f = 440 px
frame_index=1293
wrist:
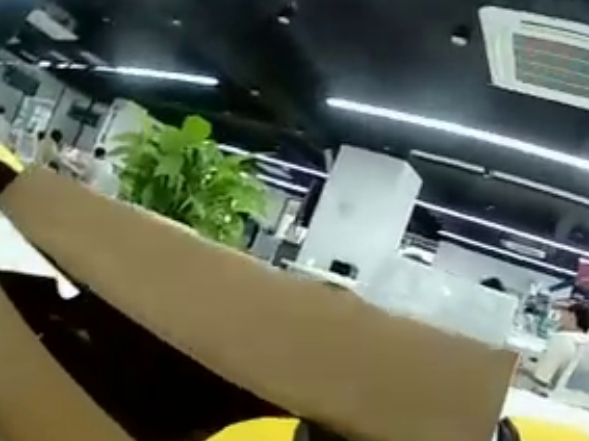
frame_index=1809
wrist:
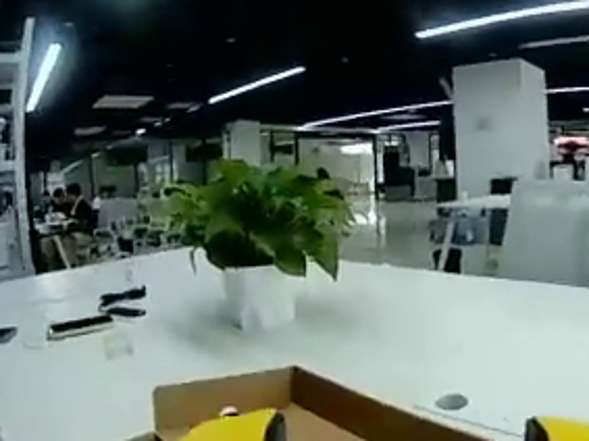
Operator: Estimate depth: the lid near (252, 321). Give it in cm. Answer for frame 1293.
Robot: 13 centimetres
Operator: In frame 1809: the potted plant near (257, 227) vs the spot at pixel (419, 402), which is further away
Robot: The potted plant near (257, 227)
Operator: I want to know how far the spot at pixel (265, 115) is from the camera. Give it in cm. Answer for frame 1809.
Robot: 536 centimetres
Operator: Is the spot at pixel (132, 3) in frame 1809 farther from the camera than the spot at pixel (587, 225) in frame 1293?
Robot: Nope
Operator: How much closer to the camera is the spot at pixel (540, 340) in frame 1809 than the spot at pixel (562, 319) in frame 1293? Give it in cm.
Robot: 188 centimetres
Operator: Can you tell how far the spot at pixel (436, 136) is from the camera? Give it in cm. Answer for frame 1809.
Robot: 506 centimetres
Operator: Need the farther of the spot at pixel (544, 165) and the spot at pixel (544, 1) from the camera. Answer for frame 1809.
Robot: The spot at pixel (544, 165)
